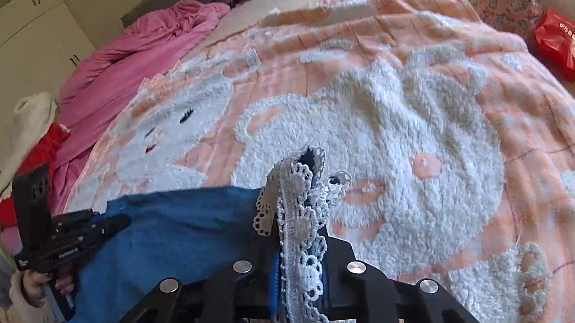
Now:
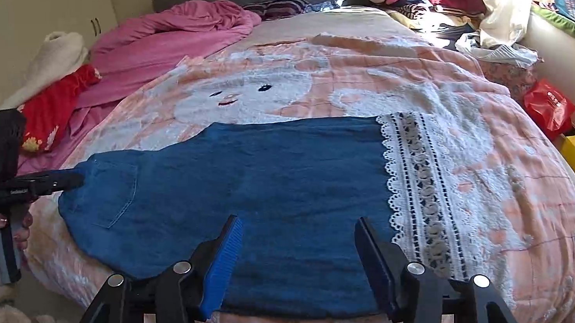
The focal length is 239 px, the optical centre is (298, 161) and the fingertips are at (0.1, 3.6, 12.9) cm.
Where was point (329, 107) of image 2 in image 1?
[231, 144]
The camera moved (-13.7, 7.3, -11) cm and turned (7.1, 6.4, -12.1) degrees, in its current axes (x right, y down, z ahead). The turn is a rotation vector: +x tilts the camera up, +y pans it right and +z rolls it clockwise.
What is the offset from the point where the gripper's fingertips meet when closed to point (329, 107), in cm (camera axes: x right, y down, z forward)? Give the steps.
Match in image 1: (231, 144)
Lens distortion: small
With the camera's turn undone = (231, 144) rotated by (-7.1, -6.4, 12.1) degrees = (204, 156)
Disparity in x = 204 - 329 = -125 px
Pixels from centre = 204 - 298 = -94 px
Depth = (focal length * move right - pixels from centre * move ahead) / disparity = (239 * (-13.7) - (-94) * (-11)) / (-125) = (-3274.3 - 1034) / (-125) = -4308.3 / (-125) = 34.5 cm
Right of the camera = (x - centre x) * depth / focal length = (329 - 298) * 34.5 / 239 = 4.5 cm
Down from the camera = (y - centre y) * depth / focal length = (107 - 161) * 34.5 / 239 = -7.8 cm
From the fingertips = (right, down, depth) - fingertips = (4.5, -7.8, 34.5) - (0.1, 3.6, 12.9) = (4.4, -11.4, 21.6) cm
Is that point where the fingertips would close? no
